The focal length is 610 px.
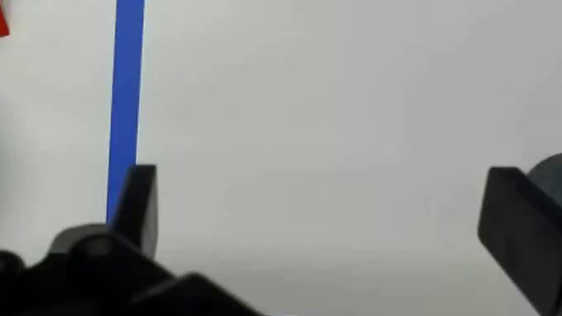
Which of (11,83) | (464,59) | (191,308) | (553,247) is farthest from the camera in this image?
(464,59)

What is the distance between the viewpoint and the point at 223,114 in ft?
1.699

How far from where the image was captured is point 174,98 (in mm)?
509

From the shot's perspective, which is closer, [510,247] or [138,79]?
[510,247]

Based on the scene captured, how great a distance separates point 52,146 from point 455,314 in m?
0.391

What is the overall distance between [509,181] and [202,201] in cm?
39.6

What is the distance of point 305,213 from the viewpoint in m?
0.545

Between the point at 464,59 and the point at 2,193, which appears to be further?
the point at 464,59

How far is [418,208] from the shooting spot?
1.834 feet

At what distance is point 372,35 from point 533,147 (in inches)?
6.85

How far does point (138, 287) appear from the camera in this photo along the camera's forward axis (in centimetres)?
9.9

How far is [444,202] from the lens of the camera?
561mm

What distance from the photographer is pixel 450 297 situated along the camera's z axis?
1.902 ft

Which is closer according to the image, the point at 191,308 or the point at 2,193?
the point at 191,308

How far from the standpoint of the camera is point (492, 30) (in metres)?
0.537

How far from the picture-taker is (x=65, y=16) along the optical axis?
1.588 feet

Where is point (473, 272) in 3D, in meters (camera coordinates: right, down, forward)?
(0.169, 0.101, 0.578)

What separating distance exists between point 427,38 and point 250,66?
0.500ft

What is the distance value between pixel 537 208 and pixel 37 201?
17.93 inches

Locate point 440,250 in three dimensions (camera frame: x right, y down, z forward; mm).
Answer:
(139, 81, 570)

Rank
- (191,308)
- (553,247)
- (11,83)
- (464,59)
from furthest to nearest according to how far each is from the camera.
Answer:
(464,59)
(11,83)
(553,247)
(191,308)

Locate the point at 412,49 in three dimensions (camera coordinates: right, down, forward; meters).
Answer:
(0.110, -0.093, 0.530)

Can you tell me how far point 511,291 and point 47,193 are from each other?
423 mm
